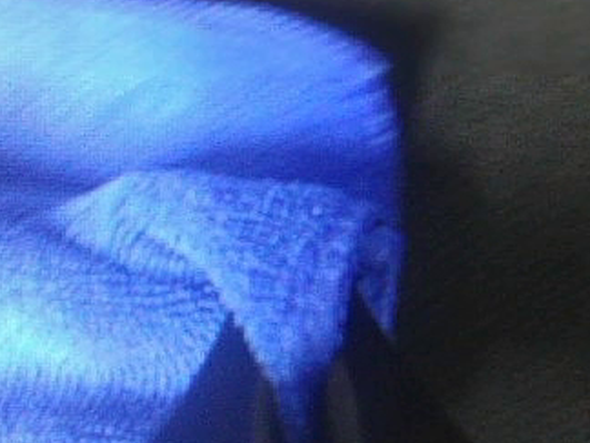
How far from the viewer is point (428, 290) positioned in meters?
0.143

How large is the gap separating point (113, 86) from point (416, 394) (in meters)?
0.078

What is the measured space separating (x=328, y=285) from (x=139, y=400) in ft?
0.150

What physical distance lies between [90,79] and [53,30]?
0.011m

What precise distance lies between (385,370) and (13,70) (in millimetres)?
89

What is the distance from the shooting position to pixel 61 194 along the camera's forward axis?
149 mm

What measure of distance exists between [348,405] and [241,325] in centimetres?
2.1

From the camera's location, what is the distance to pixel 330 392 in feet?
0.303

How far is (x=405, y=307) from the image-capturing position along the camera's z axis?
0.473 ft

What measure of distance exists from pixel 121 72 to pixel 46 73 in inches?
0.54

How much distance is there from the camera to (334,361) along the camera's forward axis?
9.7 cm

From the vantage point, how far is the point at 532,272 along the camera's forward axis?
0.138 meters

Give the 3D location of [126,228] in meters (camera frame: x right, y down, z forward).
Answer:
(-0.026, 0.001, 0.142)

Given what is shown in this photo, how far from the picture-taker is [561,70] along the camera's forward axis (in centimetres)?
13.2

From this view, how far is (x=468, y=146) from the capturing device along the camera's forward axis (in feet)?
0.452

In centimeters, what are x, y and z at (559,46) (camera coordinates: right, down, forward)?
(3.9, -2.5, 13.2)

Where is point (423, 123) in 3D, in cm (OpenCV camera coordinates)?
(2.0, -1.5, 13.9)

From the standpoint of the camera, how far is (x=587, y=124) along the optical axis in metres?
0.132
